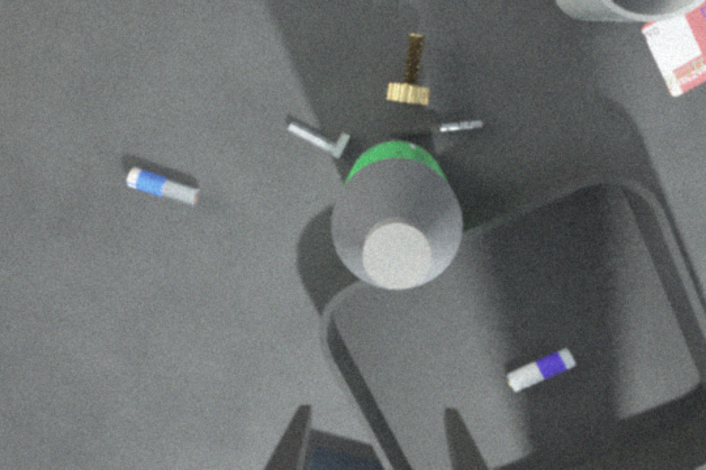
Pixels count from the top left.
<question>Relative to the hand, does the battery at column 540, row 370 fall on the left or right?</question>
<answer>Confirmed: right.</answer>
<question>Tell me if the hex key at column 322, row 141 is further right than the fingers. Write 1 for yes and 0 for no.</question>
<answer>0</answer>
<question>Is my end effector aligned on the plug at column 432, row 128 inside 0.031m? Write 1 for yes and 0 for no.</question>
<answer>0</answer>
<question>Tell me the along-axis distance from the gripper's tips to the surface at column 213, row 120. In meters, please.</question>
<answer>About 0.313m, forward only.</answer>
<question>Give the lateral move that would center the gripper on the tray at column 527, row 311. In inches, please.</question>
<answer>4.4in right or so.</answer>
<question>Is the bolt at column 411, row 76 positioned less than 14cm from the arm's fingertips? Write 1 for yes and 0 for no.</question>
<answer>0</answer>
